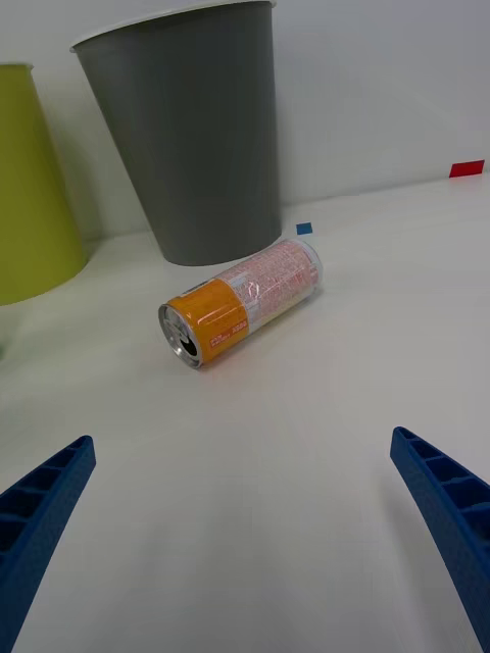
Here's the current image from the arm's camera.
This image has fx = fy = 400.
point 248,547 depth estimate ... 18.1 cm
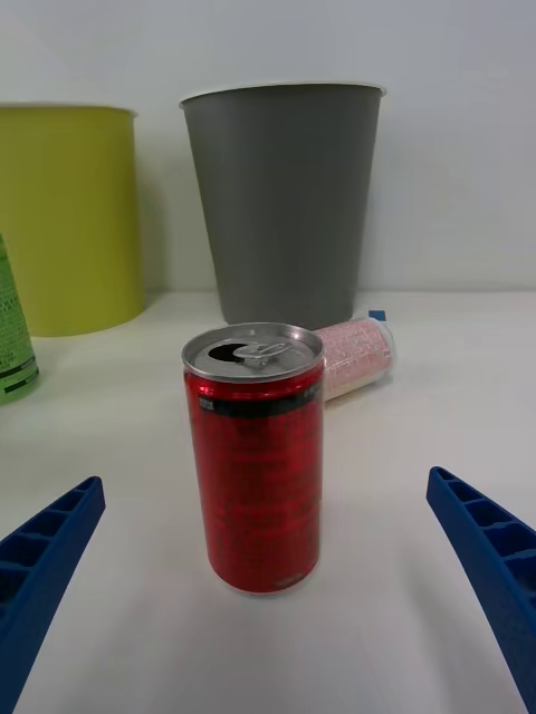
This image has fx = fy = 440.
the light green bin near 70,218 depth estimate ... 44.1 cm
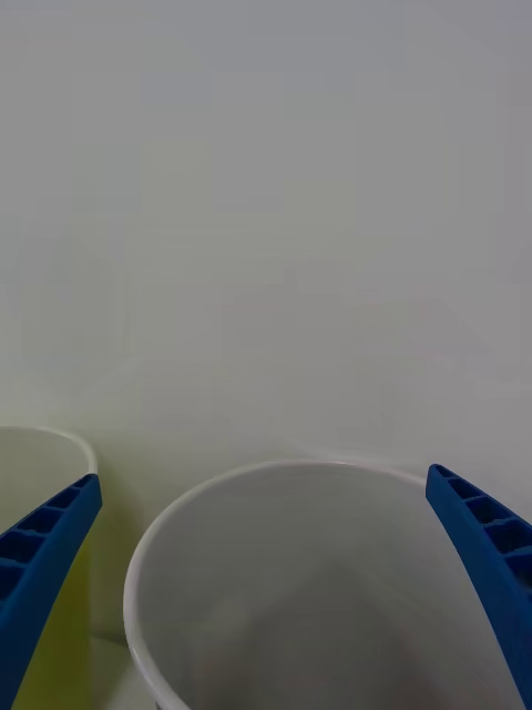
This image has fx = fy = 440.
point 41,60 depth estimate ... 28.8 cm
